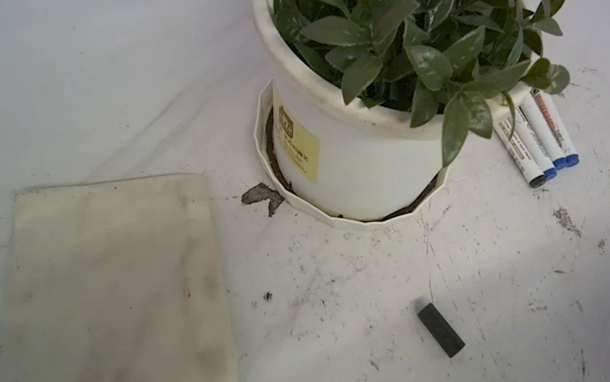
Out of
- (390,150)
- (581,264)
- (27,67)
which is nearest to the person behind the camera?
(390,150)

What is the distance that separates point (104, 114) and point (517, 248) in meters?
0.35

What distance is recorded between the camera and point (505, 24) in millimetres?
193

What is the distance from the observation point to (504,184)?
362mm

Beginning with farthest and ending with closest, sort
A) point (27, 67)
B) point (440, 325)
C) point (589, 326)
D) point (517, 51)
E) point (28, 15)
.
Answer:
point (28, 15), point (27, 67), point (589, 326), point (440, 325), point (517, 51)

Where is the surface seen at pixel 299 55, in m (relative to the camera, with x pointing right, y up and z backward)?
(-0.002, 0.065, -0.216)

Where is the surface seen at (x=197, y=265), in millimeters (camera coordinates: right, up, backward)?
(-70, -46, -288)

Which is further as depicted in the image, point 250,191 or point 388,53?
point 250,191

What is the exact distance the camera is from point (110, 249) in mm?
294

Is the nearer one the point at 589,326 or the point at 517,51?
the point at 517,51

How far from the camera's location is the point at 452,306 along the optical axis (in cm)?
30.5

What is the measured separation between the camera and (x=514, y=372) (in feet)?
0.94

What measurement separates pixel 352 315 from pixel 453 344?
0.07 metres

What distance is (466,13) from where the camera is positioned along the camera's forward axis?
0.22 m

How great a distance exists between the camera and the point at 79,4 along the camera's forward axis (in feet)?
1.33

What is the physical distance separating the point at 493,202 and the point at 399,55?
0.682ft

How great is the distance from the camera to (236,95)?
375 mm

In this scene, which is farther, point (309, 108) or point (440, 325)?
point (440, 325)

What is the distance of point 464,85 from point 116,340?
0.24 metres

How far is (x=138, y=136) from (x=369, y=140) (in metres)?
0.21

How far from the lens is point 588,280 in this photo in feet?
1.07

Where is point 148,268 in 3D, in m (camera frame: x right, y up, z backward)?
(-0.103, -0.048, -0.288)

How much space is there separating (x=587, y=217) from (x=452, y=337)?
0.17 meters
